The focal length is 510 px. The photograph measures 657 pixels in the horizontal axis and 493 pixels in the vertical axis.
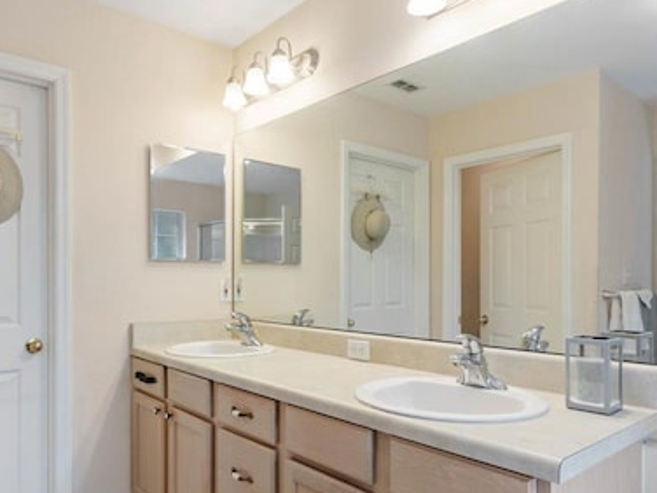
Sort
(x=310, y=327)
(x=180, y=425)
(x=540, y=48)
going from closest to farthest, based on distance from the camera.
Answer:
(x=540, y=48) → (x=180, y=425) → (x=310, y=327)

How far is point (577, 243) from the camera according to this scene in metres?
1.43

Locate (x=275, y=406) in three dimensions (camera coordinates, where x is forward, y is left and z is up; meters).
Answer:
(1.48, 0.16, -0.47)

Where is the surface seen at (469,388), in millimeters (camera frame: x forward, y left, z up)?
(1485, -404, -415)

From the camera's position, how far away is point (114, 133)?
2.27 m

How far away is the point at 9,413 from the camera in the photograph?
199cm

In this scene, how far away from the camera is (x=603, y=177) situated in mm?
1389

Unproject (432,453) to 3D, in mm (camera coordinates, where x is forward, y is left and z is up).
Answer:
(1090, -221, -446)

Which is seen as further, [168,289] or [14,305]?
[168,289]

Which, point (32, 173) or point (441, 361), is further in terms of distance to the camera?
point (32, 173)

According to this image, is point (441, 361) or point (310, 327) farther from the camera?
point (310, 327)

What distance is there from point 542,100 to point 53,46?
1.92m

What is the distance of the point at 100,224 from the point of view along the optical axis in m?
2.20

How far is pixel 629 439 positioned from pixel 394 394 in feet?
1.96

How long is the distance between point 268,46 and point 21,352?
178 centimetres

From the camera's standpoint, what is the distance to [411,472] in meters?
1.12

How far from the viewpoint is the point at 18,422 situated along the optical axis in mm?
2009

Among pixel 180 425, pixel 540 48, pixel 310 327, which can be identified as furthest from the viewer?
pixel 310 327

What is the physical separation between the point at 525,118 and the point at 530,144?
83mm

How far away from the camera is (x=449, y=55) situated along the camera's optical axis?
5.73ft

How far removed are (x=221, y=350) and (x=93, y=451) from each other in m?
0.70

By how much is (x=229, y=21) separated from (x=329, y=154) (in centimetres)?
85

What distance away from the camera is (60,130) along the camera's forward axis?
2097 millimetres
